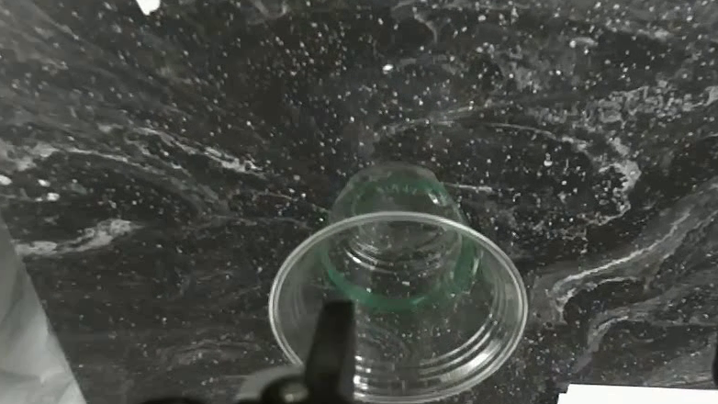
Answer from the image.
Operator: Find the depth of the point at 254,357. Tell me briefly.
Robot: About 0.386m.
Operator: Estimate the camera's range to the point at 660,28. Tell me briefly.
Robot: That's 0.264m.
Operator: Find the distance between the point at 16,80 and the camera. Tell me briefly.
Robot: That's 0.302m.
Operator: Along the viewing direction, how far away is the point at 694,358? Tell me briefly.
Robot: It's 0.358m away.
Operator: In this picture, how far from the camera is the point at 509,154? Tell me briefly.
Robot: The point at 509,154 sits about 0.303m away.
Operator: Estimate depth: the point at 711,95. Tell me briefly.
Robot: I'd estimate 0.276m.
Operator: The point at 509,154 and the point at 610,127: distance? Tell me briefly.
Robot: Roughly 0.045m.
